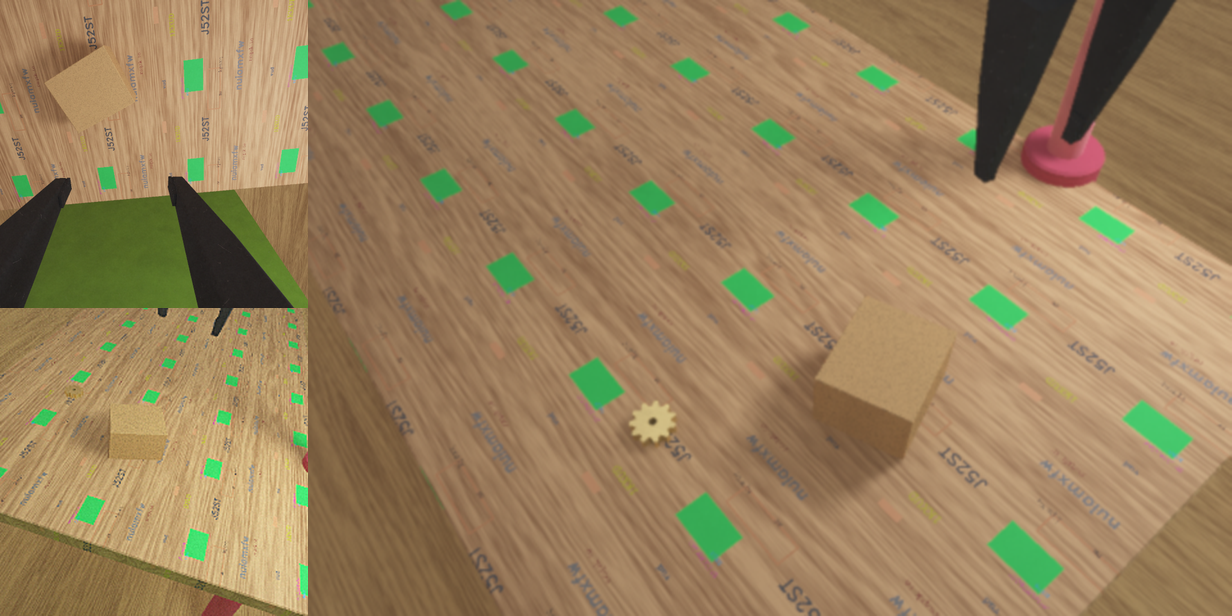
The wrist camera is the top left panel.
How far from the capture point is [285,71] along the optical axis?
1.275 ft

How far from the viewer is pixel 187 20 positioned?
35.2 centimetres

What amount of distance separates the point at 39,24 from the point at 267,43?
0.356 metres

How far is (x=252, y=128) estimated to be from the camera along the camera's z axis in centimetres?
42.6

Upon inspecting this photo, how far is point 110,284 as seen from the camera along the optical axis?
1.987 ft

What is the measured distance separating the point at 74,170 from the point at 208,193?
0.648 meters

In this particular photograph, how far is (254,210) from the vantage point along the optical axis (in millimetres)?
1584

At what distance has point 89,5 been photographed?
0.337 m

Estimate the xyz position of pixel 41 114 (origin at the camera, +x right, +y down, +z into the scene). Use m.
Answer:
(-0.201, -0.070, 0.399)

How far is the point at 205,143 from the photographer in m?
0.434

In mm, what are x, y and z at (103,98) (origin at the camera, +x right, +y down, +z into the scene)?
(-74, -81, 329)

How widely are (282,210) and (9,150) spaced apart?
5.480 feet

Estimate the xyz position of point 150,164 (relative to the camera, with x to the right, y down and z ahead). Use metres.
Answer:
(-0.008, 0.021, 0.447)

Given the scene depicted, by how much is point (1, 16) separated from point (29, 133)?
0.188 meters

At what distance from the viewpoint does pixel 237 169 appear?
458 millimetres

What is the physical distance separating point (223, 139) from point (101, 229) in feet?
1.876

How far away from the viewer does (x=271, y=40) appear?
36.9 cm
